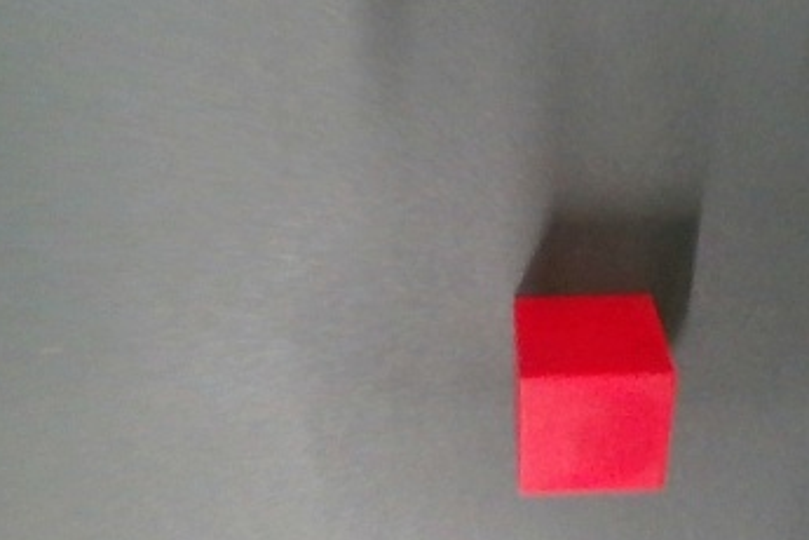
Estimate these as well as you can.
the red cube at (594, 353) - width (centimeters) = 3
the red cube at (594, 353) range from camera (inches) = 8
